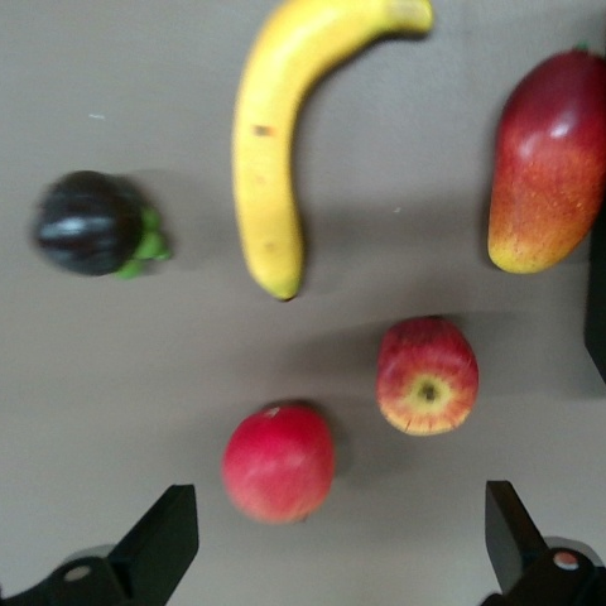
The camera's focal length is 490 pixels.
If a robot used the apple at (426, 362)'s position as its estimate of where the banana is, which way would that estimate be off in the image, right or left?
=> Right
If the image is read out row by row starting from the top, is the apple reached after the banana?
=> Yes
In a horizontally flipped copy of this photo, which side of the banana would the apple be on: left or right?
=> Left
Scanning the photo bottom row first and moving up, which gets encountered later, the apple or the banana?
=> The banana
